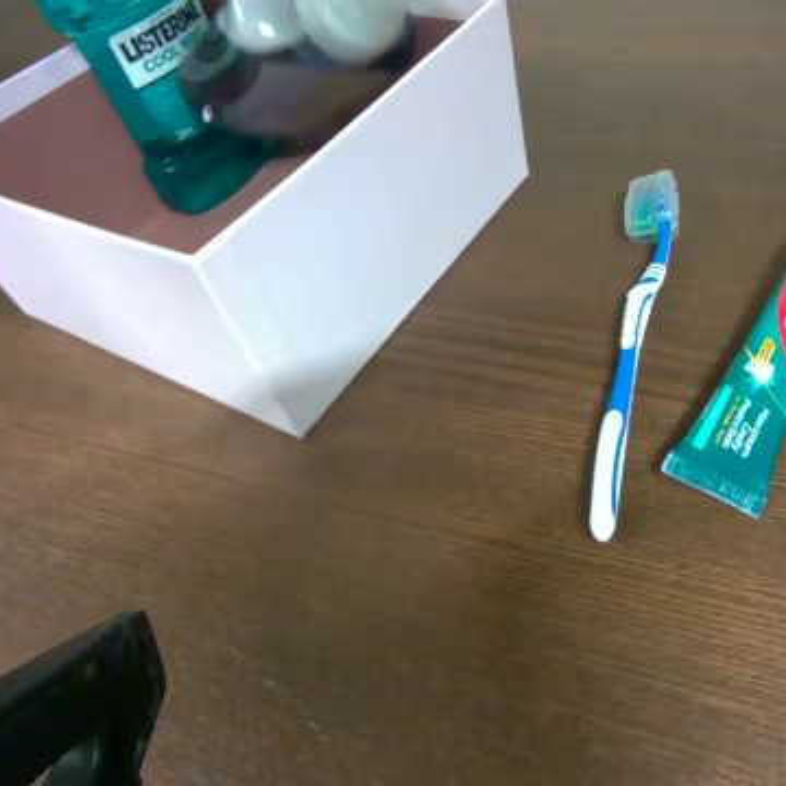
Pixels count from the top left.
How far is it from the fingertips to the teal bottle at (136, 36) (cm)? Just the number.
34.6
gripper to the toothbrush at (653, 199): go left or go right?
right
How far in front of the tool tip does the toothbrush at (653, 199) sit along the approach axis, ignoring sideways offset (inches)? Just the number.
10.3
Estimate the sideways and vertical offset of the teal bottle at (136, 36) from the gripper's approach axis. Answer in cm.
left 17.0 and up 8.5
